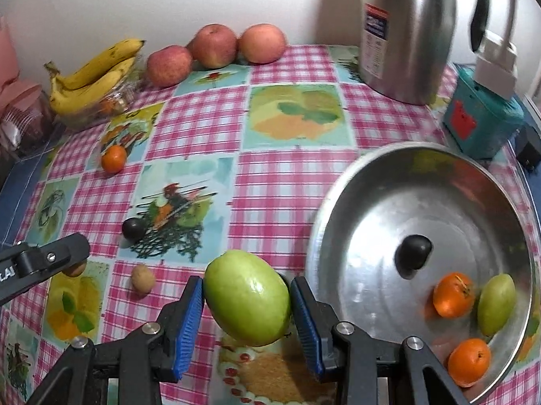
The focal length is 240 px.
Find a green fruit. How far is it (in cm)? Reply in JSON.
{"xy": [247, 295], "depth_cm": 10.6}
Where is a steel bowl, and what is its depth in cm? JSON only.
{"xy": [401, 189], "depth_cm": 19.0}
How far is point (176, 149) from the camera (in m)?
0.275
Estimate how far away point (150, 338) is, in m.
0.072
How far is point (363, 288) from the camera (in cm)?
16.9
